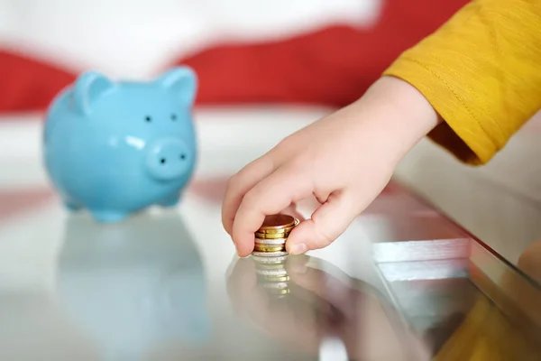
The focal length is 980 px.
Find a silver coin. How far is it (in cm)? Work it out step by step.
Position in the image: (270, 254)
Edges: (252, 254), (288, 254)
Size in the image = 288 - 252 = 36 px
Real size: about 2.2 cm
Distance from the camera = focal length * real size / size in the image = 980 * 2.2 / 36 = 59.9 cm
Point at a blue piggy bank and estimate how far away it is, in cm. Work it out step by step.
Position in the image: (121, 143)
Edges: (50, 179), (195, 96)
Size in the image = sqrt((195 - 50)^2 + (179 - 96)^2) = 167 px
Real size: about 12.0 cm
Distance from the camera = focal length * real size / size in the image = 980 * 12.0 / 167 = 70.4 cm
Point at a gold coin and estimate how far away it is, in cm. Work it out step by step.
Position in the image: (279, 229)
Edges: (258, 232), (298, 225)
Size in the image = sqrt((298 - 258)^2 + (232 - 225)^2) = 41 px
Real size: about 2.4 cm
Distance from the camera = focal length * real size / size in the image = 980 * 2.4 / 41 = 57.4 cm
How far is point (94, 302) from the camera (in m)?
0.56
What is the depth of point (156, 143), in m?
0.69
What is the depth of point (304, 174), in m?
0.55
